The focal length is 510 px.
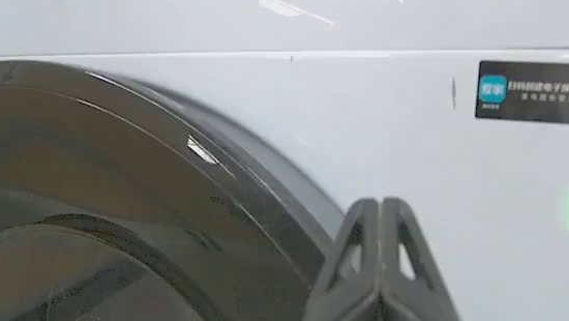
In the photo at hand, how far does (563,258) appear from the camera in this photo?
18.3 centimetres

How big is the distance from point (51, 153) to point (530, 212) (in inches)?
8.67

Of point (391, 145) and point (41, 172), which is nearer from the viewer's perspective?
point (391, 145)

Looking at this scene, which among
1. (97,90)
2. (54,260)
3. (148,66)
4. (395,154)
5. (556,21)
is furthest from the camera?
(54,260)

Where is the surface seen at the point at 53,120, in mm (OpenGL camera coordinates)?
(-105, 18, -253)

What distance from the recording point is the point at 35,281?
364mm

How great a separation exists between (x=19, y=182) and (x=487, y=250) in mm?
237

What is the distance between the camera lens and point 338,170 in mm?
223

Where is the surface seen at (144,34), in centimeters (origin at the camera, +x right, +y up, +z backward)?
(-6.8, 6.2, -26.9)

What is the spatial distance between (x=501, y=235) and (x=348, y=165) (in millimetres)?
71

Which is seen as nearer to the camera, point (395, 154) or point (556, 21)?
point (556, 21)

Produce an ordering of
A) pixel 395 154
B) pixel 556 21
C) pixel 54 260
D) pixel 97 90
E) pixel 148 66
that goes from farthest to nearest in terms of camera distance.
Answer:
pixel 54 260, pixel 148 66, pixel 97 90, pixel 395 154, pixel 556 21

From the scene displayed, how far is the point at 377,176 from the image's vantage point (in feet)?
0.70

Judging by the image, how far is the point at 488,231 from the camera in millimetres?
195

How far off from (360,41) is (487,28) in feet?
0.17

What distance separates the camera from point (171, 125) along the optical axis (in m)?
0.22

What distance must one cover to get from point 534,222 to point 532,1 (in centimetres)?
8.6

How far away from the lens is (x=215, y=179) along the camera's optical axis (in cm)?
20.5

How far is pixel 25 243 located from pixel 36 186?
85 millimetres

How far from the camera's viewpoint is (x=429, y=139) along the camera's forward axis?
203mm

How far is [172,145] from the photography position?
8.55 inches

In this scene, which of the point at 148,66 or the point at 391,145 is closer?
the point at 391,145

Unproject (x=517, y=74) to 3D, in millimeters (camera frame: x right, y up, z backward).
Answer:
(88, 33, -184)
